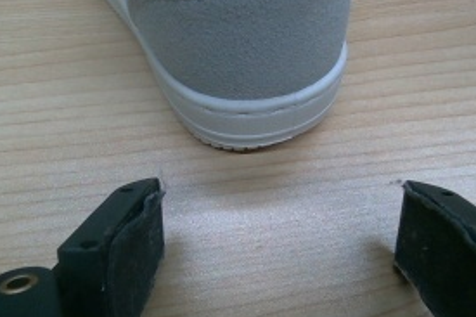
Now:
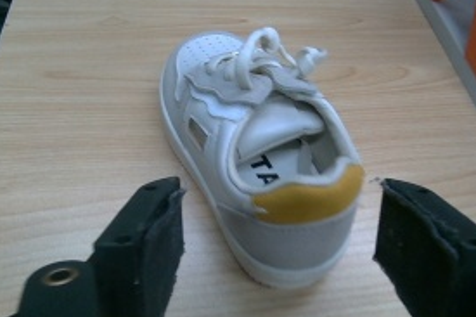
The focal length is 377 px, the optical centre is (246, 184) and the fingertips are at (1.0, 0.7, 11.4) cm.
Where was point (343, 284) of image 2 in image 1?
[344, 144]
